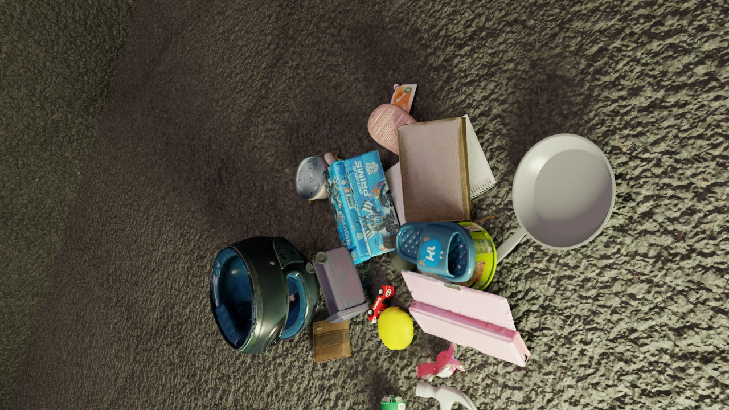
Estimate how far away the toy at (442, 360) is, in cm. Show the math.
Opposite edges: (417, 375), (456, 357)
Real size ≈ 8.7 cm
Size in pixels = √((456 − 417)² + (375 − 357)²) = 43 px
Focal length ≈ 520 px
Depth = focal length × real size / size in pixels = 520 × 8.7 / 43 = 105.2 cm
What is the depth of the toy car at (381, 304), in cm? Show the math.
Opposite edges: (390, 285), (371, 323)
Real size ≈ 9.6 cm
Size in pixels = √((390 − 371)² + (323 − 285)²) = 42 px
Depth = focal length × real size / size in pixels = 520 × 9.6 / 42 = 118.9 cm
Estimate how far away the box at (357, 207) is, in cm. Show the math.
Opposite edges: (348, 158), (376, 256)
Real size ≈ 23.9 cm
Size in pixels = √((376 − 348)² + (256 − 158)²) = 102 px
Depth = focal length × real size / size in pixels = 520 × 23.9 / 102 = 121.8 cm
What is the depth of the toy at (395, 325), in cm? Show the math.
Opposite edges: (395, 306), (395, 349)
Real size ≈ 9.5 cm
Size in pixels = 349 − 306 = 43 px
Depth = focal length × real size / size in pixels = 520 × 9.5 / 43 = 114.9 cm
